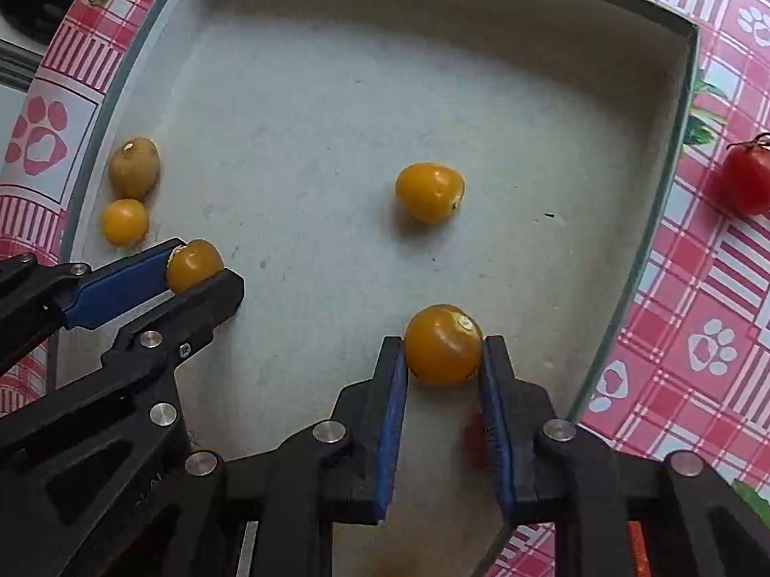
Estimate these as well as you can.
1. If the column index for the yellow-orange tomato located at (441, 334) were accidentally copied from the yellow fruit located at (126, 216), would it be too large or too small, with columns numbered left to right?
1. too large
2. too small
2
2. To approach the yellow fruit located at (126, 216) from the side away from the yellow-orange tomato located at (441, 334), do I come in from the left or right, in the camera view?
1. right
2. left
2
